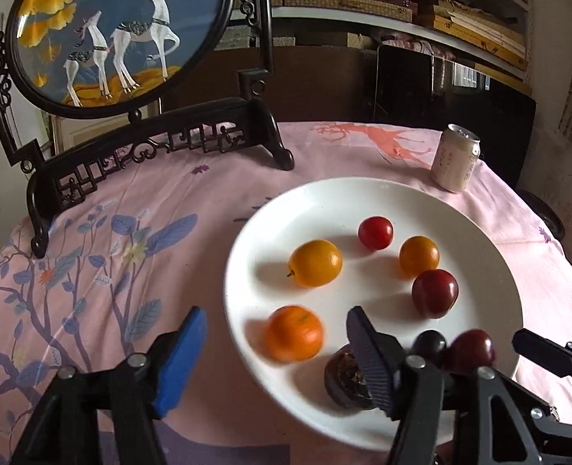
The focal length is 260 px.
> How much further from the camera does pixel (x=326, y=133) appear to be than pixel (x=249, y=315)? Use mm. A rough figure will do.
Roughly 290mm.
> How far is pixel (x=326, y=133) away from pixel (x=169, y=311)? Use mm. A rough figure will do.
About 402mm, straight-line.
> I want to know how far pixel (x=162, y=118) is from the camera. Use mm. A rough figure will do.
Roughly 295mm from the viewpoint.
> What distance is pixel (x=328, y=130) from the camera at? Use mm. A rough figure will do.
Roughly 462mm.
